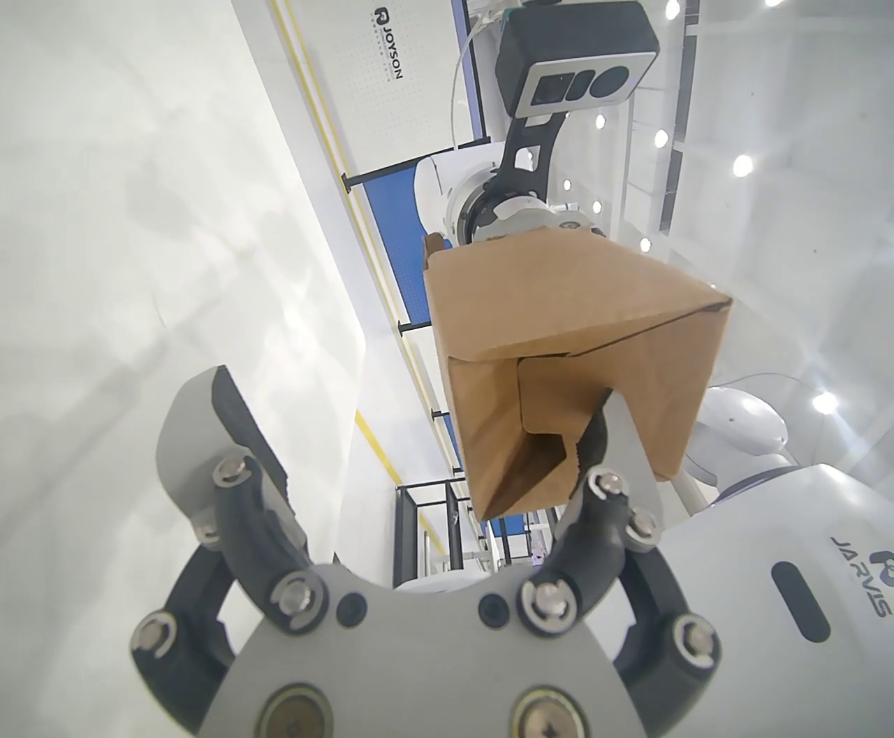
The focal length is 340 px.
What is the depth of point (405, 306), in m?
3.60
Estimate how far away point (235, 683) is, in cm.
4.6
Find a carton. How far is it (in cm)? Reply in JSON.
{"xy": [572, 323], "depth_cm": 9.0}
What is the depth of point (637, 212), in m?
4.55
